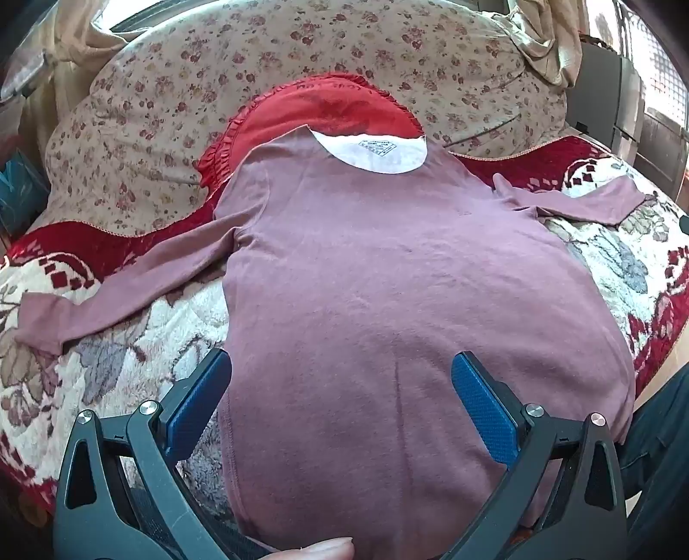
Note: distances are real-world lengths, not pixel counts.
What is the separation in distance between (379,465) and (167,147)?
0.624m

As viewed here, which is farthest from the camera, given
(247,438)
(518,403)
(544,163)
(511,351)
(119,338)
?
(544,163)

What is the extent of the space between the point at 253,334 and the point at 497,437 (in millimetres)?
163

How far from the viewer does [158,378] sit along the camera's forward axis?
0.167m

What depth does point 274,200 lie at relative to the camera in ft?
0.978

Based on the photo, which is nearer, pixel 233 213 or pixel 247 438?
pixel 247 438

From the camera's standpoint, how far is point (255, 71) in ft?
1.336

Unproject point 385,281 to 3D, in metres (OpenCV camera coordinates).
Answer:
(0.038, -0.001, 0.224)

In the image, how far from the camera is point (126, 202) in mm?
421

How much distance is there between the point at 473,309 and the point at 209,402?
0.196 m

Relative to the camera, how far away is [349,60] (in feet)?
1.431

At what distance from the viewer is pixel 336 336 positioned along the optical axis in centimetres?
18.5

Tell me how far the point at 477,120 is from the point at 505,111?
0.420 feet

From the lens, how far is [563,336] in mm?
170

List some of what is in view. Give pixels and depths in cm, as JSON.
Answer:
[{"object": "printed label", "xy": [377, 149], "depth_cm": 34.6}, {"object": "red frilled cushion", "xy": [336, 108], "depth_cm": 36.7}]

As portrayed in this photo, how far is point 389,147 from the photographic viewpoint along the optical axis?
351mm

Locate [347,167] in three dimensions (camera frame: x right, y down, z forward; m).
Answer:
(0.008, -0.152, 0.329)

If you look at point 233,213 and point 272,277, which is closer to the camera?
point 272,277
